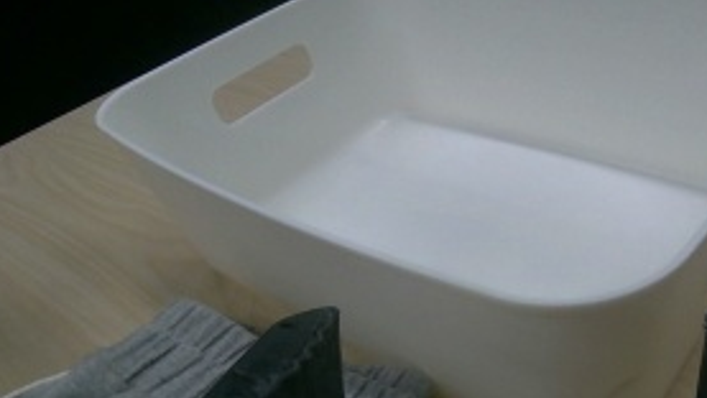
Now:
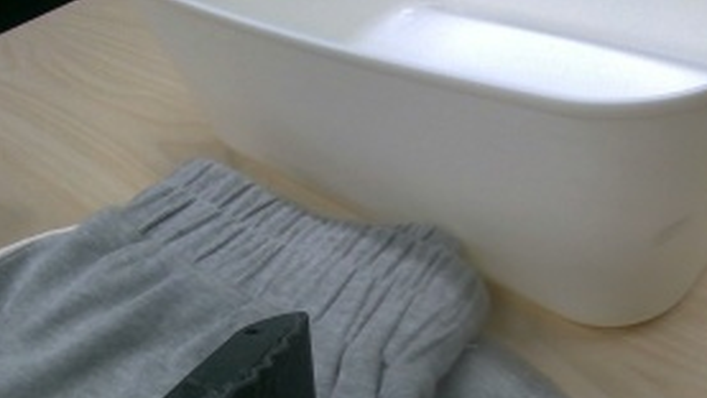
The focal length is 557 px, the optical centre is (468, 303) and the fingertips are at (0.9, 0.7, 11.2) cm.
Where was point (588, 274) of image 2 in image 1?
out of view
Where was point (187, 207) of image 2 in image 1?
[171, 353]
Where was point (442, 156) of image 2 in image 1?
[406, 318]
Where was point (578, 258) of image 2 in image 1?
out of view
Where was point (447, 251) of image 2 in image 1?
out of view
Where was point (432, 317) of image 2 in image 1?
out of view
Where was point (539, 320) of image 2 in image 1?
out of view
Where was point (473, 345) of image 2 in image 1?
out of view
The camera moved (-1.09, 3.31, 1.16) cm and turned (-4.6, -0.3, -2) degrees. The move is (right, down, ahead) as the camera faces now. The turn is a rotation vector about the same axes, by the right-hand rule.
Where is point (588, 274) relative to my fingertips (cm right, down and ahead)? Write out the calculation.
In image 1: out of view, so can't triangulate
Depth ≈ 16.9 cm
Right of the camera = (x − centre x) × depth / focal length = (588 − 468) × 16.9 / 557 = 3.6 cm
Down from the camera = (y − centre y) × depth / focal length = (274 − 303) × 16.9 / 557 = -0.9 cm
Offset = (right, down, depth) − fingertips = (3.6, -0.9, 16.9) − (0.9, 0.7, 11.2) = (2.7, -1.6, 5.7) cm
Would the fingertips close on that exact spot? no
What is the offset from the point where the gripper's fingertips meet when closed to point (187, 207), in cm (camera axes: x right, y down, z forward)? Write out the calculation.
In image 1: (171, 353)
Lens distortion: small
With the camera's turn undone = (171, 353) rotated by (4.6, 0.3, 2) degrees = (175, 298)
Parallax in y = 298 − 207 = 91 px
Pixels from centre = 298 − 303 = -5 px
Depth = (focal length × move down − pixels from centre × move ahead) / parallax = (557 × 3.31 − (-5) × 1.16) / 91 = (1843.67 − (-5.8)) / 91 = 1849.47 / 91 = 20.3 cm
Right of the camera = (x − centre x) × depth / focal length = (187 − 468) × 20.3 / 557 = -10.2 cm
Down from the camera = (y − centre y) × depth / focal length = (207 − 303) × 20.3 / 557 = -3.5 cm
Offset = (right, down, depth) − fingertips = (-10.2, -3.5, 20.3) − (0.9, 0.7, 11.2) = (-11.1, -4.2, 9.1) cm
Would the fingertips close on that exact spot? no
